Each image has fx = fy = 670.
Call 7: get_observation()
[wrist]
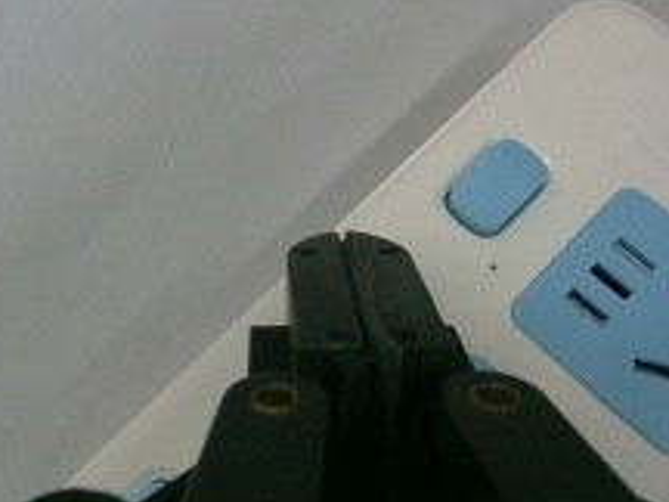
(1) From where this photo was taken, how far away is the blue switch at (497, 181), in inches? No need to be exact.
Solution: about 5 inches
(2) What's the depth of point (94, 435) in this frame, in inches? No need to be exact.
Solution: about 5 inches
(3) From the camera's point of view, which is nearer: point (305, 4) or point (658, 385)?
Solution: point (658, 385)
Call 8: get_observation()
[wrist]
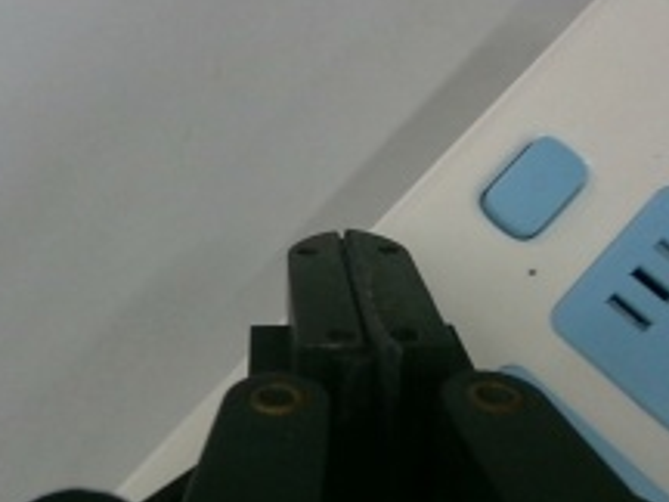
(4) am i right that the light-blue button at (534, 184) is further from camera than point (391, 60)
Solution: no
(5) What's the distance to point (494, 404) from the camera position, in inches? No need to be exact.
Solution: about 3 inches
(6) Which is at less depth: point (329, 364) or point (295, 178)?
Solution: point (329, 364)
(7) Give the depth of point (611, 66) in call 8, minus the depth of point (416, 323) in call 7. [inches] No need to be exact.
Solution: 2 inches
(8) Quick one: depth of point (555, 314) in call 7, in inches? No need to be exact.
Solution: about 5 inches
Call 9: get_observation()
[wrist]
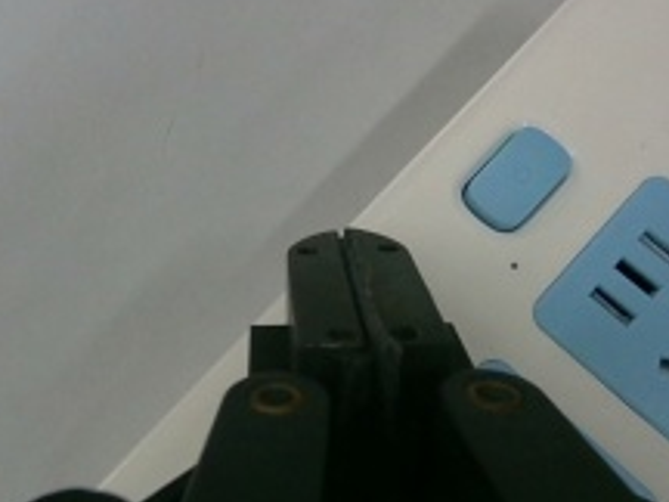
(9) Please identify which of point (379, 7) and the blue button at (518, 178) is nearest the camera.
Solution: the blue button at (518, 178)
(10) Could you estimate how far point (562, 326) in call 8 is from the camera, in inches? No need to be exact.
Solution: about 5 inches
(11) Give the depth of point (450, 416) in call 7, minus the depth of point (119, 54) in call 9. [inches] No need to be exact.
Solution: -4 inches
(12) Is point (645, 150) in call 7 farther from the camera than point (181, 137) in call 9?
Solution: no
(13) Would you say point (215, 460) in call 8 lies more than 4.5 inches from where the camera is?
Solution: no
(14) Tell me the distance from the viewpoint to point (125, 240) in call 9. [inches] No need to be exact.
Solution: about 6 inches
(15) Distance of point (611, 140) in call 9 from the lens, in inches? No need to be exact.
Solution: about 5 inches
